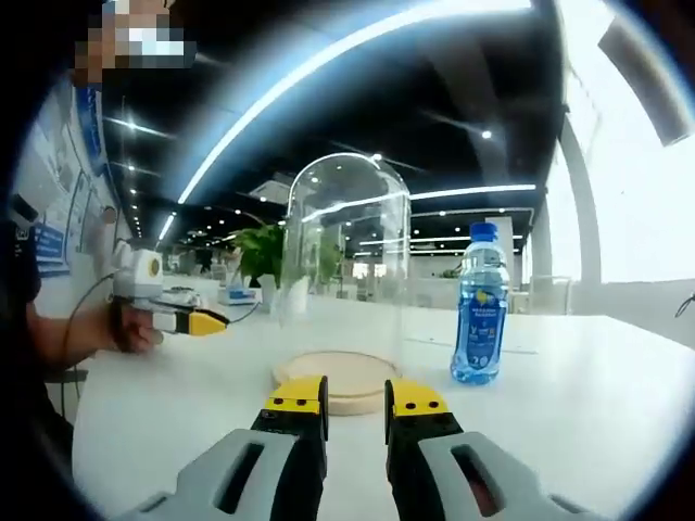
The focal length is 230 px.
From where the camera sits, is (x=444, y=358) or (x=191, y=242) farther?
(x=191, y=242)

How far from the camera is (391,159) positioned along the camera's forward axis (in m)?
3.288

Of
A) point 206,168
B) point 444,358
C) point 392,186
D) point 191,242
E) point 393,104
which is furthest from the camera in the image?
point 191,242

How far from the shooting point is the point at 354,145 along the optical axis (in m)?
3.059

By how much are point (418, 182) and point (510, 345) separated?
3918mm

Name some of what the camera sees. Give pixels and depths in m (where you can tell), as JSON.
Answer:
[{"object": "table", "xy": [565, 413]}, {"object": "clear glossy glass cover", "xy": [344, 266]}, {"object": "Mizone bottle", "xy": [480, 305], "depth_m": 0.244}]

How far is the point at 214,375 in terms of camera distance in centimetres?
21.9

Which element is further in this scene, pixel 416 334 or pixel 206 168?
pixel 206 168

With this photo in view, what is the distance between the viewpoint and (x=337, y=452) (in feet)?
0.414

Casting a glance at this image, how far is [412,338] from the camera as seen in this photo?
1.673ft

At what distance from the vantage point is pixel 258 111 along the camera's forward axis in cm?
192.3

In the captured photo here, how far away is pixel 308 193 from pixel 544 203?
5.127 metres

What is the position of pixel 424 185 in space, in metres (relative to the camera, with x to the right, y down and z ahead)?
(1.216, -1.491, 3.884)

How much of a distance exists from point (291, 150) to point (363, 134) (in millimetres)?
1138

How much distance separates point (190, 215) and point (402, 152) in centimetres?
499.4

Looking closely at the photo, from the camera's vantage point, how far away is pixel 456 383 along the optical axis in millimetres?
247

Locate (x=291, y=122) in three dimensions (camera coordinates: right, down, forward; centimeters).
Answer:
(-87.7, -193.6, 254.4)

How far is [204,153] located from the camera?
2.787 m
